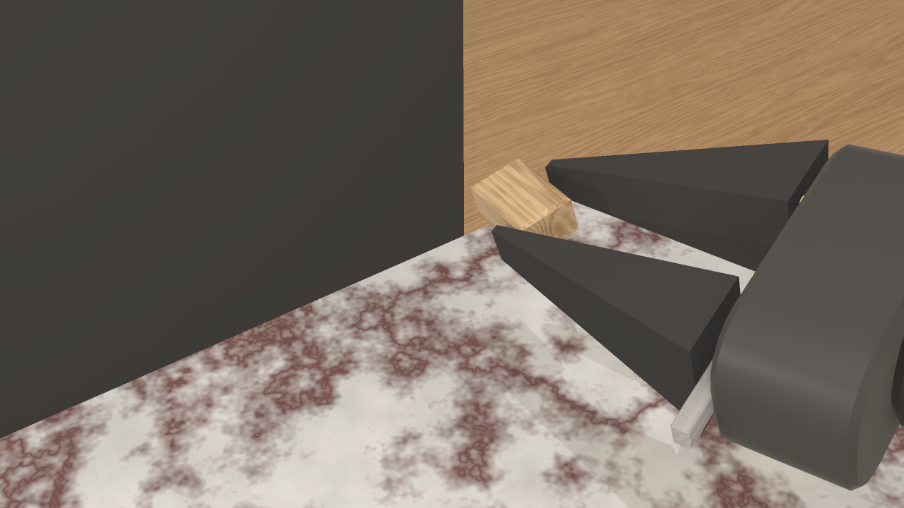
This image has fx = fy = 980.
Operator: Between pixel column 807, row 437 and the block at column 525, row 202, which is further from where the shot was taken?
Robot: The block at column 525, row 202.
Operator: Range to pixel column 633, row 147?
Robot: 216.9 centimetres.
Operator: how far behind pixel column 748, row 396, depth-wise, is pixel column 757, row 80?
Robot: 212.3 centimetres.
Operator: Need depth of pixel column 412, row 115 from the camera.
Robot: 94.5 centimetres.
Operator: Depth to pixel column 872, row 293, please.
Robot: 26.2 centimetres.
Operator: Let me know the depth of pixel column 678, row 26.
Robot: 260.9 centimetres.
